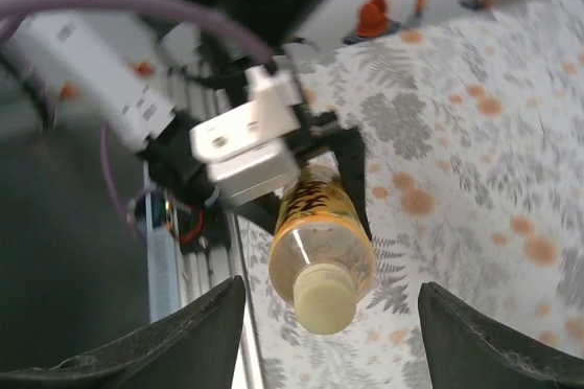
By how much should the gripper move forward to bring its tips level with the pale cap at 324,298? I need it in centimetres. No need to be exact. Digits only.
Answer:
2
